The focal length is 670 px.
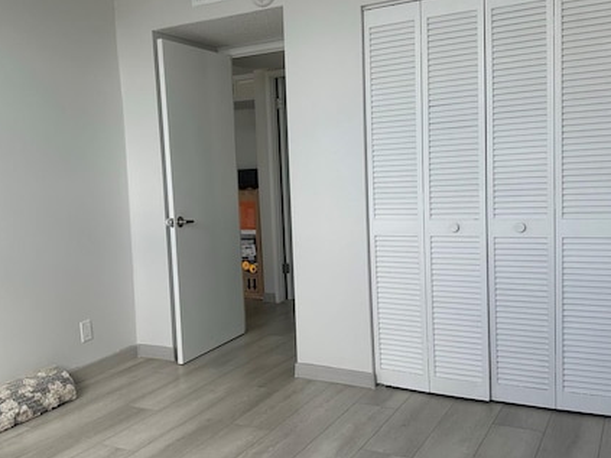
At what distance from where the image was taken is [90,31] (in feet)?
12.9

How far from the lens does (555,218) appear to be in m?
3.10

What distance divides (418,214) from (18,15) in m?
2.35

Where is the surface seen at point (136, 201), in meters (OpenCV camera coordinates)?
(-1.09, -0.18, 4.23)

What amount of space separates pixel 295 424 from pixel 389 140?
4.85 feet

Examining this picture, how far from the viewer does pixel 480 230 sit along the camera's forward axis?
3.27m

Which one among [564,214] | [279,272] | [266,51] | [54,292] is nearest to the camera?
[564,214]

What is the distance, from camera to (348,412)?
10.7 feet

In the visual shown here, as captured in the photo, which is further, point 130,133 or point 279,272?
point 279,272

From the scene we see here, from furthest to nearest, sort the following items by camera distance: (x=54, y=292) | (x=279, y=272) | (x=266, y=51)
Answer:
(x=279, y=272) → (x=266, y=51) → (x=54, y=292)

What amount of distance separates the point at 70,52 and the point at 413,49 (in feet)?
6.41

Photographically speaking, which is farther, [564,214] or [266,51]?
[266,51]

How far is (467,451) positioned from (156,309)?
2.20 m

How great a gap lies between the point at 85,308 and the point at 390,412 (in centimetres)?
189

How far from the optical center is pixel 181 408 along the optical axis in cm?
337

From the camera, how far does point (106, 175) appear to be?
404cm

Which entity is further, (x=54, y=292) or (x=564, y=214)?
(x=54, y=292)

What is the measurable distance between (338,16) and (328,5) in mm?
87

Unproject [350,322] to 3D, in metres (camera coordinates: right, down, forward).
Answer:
(0.24, 0.51, 3.63)

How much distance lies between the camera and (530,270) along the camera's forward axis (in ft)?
10.4

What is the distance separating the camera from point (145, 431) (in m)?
3.09

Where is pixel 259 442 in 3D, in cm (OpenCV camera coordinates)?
(-21, 95, 294)

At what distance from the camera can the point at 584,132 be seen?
3021 mm
